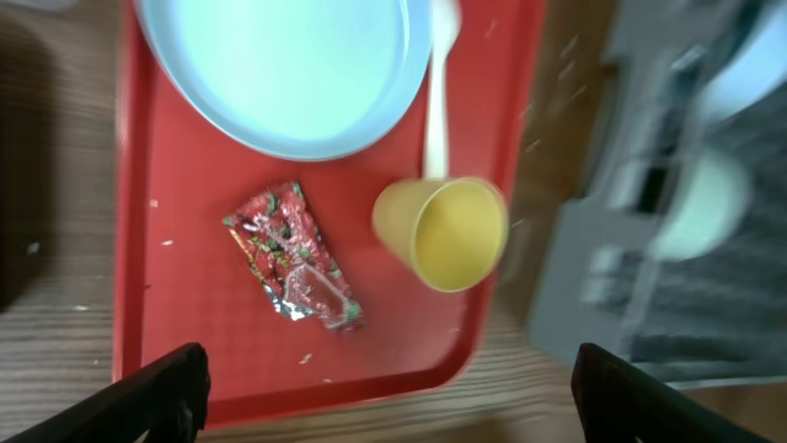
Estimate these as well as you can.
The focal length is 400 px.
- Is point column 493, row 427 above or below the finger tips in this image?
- Below.
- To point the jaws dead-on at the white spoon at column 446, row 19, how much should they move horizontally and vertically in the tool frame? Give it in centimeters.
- Right 4.1 cm, up 7.8 cm.
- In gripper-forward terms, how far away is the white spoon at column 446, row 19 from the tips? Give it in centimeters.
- Around 27.9 cm.
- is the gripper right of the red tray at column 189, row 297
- Yes.
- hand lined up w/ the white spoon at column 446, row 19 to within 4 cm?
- No.
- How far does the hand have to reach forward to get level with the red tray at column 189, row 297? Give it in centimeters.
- Around 15.3 cm.
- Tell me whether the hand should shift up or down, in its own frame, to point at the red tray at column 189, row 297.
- Down.
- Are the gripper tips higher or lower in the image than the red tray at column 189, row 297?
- Lower.
